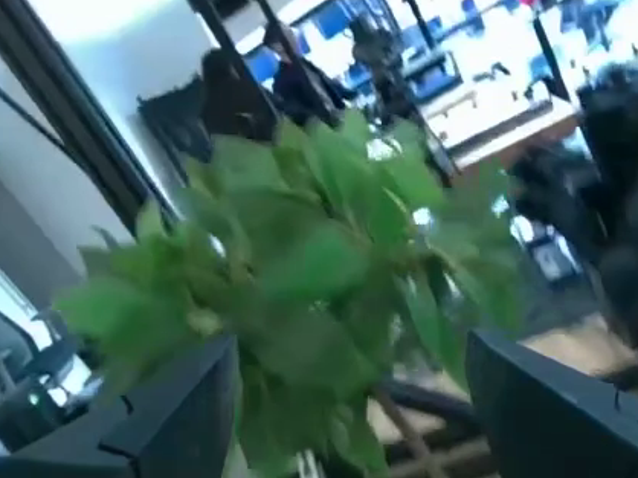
Q1. Tell me the sideways distance I'd have to cover to line up with the plant at (321, 283).
A1. 1.0cm left

